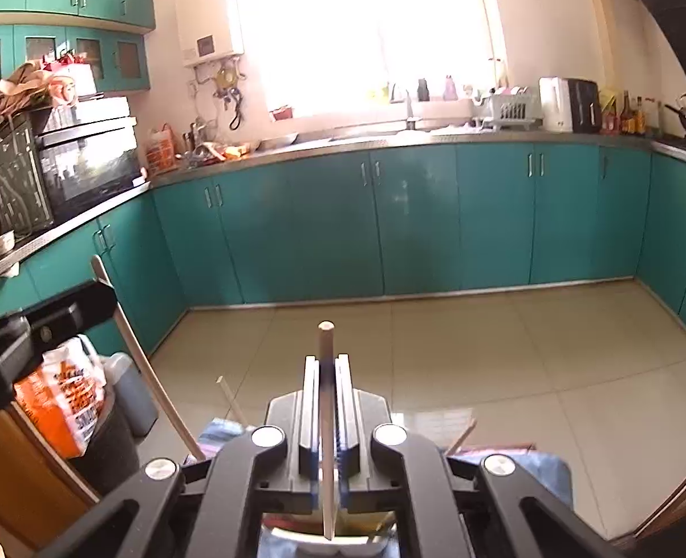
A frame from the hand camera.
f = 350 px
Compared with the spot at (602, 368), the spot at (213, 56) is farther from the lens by 1.8 ft.
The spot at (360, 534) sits 1.0 ft from the camera.
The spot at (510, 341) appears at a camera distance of 4.4 ft.
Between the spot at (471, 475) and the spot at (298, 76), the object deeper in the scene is the spot at (298, 76).
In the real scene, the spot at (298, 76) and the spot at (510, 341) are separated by 5.9 ft, point to point.
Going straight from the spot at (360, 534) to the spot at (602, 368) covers 4.1 ft.
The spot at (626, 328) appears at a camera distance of 4.0 ft.
